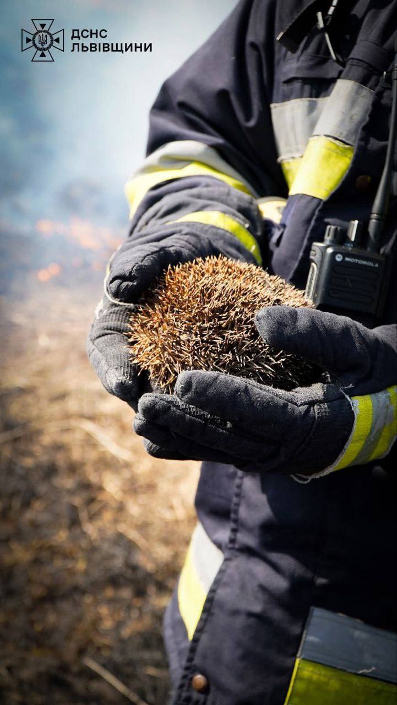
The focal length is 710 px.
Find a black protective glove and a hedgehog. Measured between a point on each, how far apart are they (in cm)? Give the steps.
Black protective glove: at (151, 263), depth ≈ 56.4 cm
Hedgehog: at (213, 324), depth ≈ 52.9 cm
Offset across the image ≈ 7.0 cm
Depth offset = 56.4 - 52.9 = 3.5 cm
Straight-line distance = √(offset across the image² + depth offset²) = √(7.0² + 3.5²) = 7.8 cm
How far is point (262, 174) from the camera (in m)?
0.711
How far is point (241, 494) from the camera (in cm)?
62.4
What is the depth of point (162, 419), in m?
0.499
